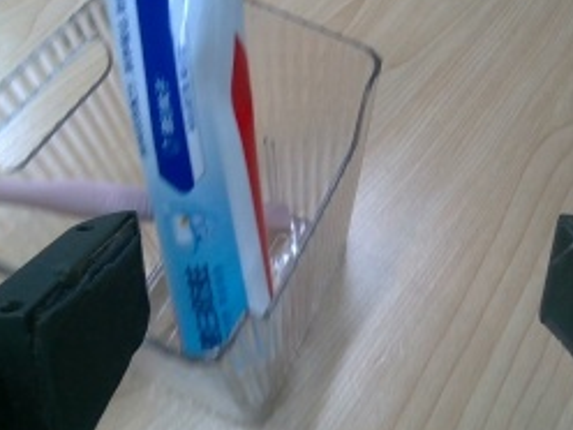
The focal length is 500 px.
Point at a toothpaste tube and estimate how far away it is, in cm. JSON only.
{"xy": [172, 8], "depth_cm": 14.2}
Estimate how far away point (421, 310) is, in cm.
22.6
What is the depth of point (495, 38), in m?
0.318
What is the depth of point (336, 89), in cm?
17.8
